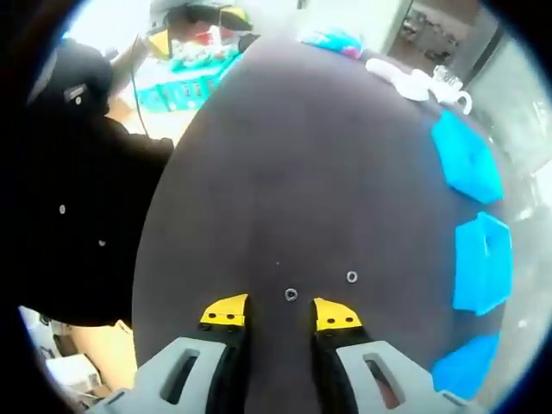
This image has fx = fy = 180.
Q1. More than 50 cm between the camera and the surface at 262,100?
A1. no

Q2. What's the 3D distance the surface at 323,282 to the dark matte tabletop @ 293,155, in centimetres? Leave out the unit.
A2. 12.0

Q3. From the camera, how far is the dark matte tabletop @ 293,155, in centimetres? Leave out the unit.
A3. 17.3

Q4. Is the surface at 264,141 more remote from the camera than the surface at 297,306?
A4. yes

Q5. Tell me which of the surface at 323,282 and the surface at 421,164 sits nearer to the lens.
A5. surface at 323,282

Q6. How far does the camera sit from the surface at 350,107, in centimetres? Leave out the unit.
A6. 20.5

